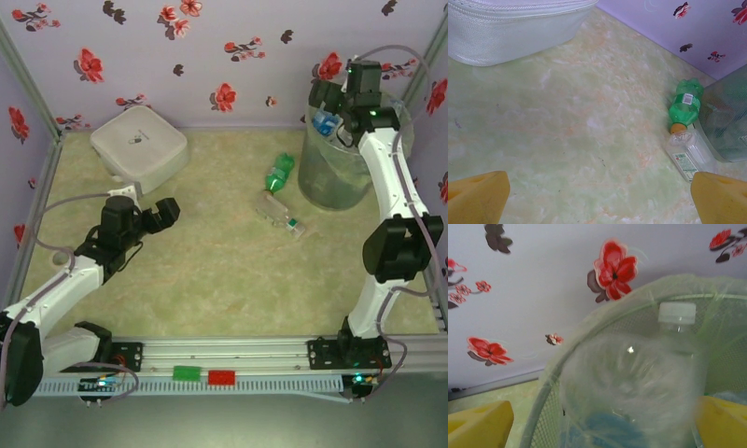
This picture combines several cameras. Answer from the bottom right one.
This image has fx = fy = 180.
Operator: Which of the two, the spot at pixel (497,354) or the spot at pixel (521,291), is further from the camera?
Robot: spot at pixel (497,354)
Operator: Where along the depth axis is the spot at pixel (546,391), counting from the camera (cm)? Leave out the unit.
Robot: 14.3
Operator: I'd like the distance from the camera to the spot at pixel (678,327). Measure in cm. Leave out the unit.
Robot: 17.8
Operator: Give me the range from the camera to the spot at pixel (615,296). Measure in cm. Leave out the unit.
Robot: 34.3
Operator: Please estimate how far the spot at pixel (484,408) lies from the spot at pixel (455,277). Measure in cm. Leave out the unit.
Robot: 27.8
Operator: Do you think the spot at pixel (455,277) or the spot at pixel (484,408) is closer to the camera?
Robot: spot at pixel (484,408)
